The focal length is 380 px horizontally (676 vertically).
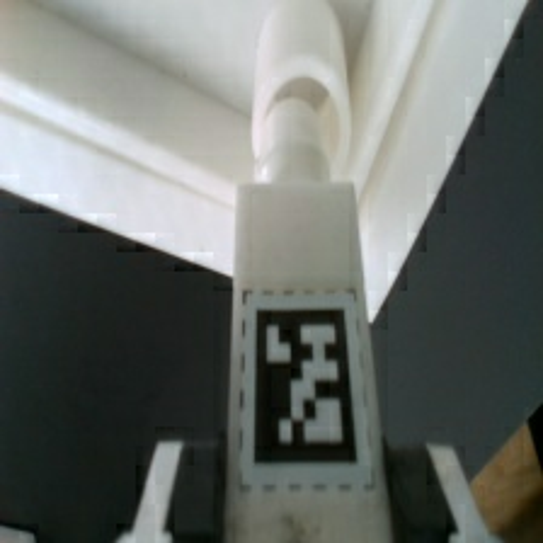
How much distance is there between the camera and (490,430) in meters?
0.26

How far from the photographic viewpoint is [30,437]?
0.884ft

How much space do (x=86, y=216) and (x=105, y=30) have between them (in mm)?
40

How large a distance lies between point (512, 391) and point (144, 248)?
0.738ft

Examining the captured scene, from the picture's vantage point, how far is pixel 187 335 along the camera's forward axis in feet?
0.72

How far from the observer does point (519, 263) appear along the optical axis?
19.3 centimetres

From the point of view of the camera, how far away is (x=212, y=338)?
0.22 meters

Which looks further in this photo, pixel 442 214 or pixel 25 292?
pixel 25 292

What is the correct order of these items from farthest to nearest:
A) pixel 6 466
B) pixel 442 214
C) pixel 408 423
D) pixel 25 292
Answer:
1. pixel 6 466
2. pixel 408 423
3. pixel 25 292
4. pixel 442 214

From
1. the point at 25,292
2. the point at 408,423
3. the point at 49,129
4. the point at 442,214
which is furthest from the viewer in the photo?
the point at 408,423

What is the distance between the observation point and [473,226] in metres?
0.18

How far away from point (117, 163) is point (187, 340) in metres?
0.10

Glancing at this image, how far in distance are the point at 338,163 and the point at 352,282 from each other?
0.06m

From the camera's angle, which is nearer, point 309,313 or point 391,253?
point 309,313

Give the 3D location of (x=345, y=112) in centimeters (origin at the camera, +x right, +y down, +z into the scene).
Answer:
(2.3, -2.8, 12.5)

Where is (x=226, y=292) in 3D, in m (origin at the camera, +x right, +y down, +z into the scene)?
(-0.026, 0.007, 0.204)

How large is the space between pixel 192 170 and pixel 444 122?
0.09m

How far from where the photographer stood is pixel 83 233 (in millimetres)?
188

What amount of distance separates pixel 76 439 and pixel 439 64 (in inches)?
10.42

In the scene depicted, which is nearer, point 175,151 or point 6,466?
point 175,151

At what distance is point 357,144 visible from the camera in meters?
0.13

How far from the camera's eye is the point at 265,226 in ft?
0.28

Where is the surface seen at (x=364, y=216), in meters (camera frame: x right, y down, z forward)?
(0.033, -0.011, 0.143)
